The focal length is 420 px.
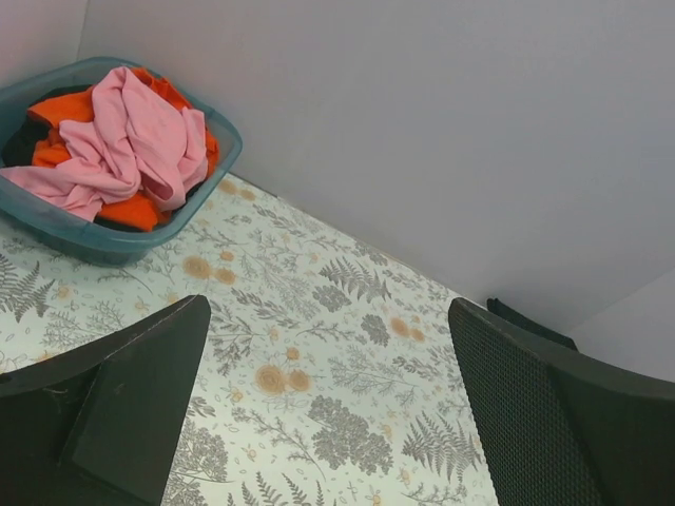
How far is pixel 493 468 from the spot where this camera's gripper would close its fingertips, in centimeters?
7.2

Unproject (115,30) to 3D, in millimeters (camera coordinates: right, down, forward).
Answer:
(-326, -346, 623)

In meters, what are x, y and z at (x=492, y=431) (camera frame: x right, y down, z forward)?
(0.043, 0.046, 0.109)

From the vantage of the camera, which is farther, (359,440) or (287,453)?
(359,440)

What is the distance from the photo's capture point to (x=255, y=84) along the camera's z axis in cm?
67.2

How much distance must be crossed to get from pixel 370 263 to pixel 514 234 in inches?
12.15

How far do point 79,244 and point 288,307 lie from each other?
28.6cm

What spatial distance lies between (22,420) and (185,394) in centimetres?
7.0

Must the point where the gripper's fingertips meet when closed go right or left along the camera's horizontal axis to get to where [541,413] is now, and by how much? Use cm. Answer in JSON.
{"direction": "right", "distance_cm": 4.5}

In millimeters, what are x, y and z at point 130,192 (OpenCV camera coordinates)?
(-236, -77, 489)

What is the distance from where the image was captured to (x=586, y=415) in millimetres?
69

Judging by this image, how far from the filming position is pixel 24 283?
1.390 ft

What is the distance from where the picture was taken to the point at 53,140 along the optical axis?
1.595ft

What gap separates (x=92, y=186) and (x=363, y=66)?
1.416 ft

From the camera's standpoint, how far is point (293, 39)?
24.59 inches

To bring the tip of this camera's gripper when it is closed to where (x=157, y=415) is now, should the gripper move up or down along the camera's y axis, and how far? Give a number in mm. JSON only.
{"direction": "down", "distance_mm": 24}

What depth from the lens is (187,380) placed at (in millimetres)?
129

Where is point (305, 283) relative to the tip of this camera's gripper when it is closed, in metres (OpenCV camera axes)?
(-0.037, 0.024, 0.512)

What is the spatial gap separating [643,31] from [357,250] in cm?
55.9

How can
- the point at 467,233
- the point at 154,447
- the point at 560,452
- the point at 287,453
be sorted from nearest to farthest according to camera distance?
the point at 560,452 < the point at 154,447 < the point at 287,453 < the point at 467,233

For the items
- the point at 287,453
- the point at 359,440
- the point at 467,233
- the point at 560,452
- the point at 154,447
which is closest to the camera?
the point at 560,452

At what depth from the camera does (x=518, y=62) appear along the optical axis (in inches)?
25.03

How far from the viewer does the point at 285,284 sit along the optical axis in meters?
0.635

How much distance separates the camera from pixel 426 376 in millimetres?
674

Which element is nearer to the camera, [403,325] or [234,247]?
[234,247]

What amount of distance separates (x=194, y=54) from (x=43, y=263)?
0.392 metres

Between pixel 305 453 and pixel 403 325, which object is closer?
pixel 305 453
